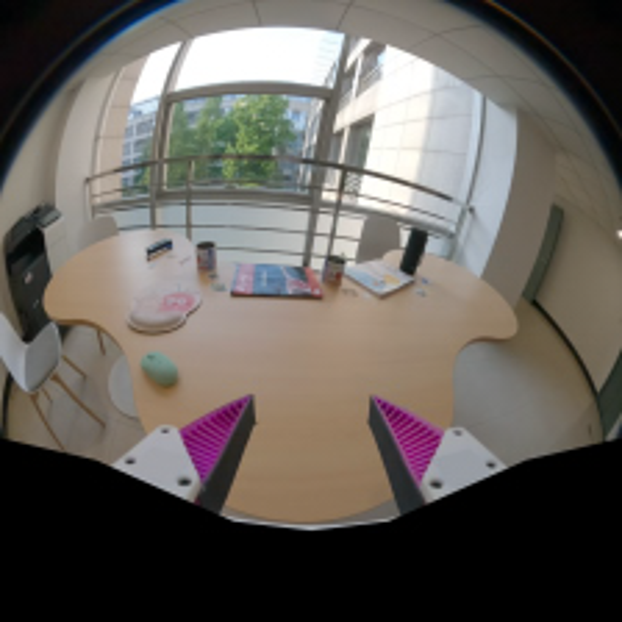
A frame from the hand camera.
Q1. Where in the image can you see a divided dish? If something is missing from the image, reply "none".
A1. none

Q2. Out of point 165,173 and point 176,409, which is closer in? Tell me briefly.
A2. Out of point 165,173 and point 176,409, closest to the camera is point 176,409.

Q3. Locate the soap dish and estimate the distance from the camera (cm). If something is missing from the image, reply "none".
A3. none

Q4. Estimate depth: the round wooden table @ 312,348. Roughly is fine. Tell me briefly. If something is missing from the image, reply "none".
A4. From where the picture was taken, the round wooden table @ 312,348 is about 56 centimetres away.

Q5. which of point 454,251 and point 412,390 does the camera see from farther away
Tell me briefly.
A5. Of point 454,251 and point 412,390, the one with the larger depth is point 454,251.

